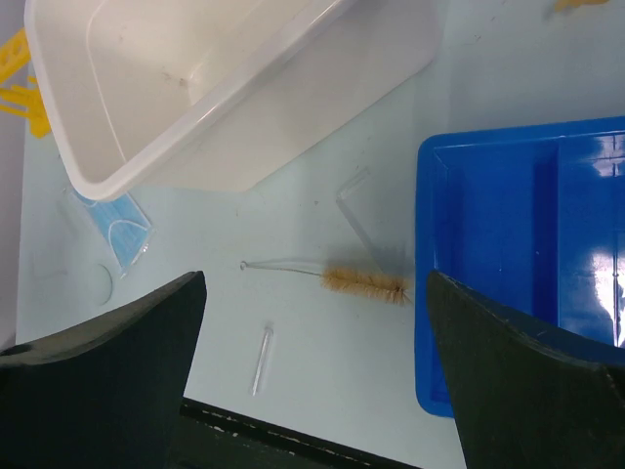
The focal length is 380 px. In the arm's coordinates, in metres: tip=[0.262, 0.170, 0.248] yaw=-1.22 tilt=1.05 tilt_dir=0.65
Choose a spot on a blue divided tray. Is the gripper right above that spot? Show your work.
Blue divided tray: at (521, 205)
Going straight down, the gripper lands at: (411, 275)
Error right in the image ≈ 0.075 m
Error up in the image ≈ 0.057 m
Image right, in the arm's axes = (cos(yaw), sin(yaw)) = (cos(-1.22), sin(-1.22)) = (0.344, -0.939)
Image up, in the arm's axes = (-sin(yaw), cos(yaw)) = (0.939, 0.344)
Move = error right × image right + error up × image up = 0.075 × (0.344, -0.939) + 0.057 × (0.939, 0.344) = (0.079, -0.051) m
Goal = tip + move = (0.262, 0.170) + (0.079, -0.051) = (0.341, 0.119) m
Distance to move = √(0.079² + (-0.051)²) = 0.094 m
Lined up (within 0.02 m)? 0.094 ≥ 0.02, so no
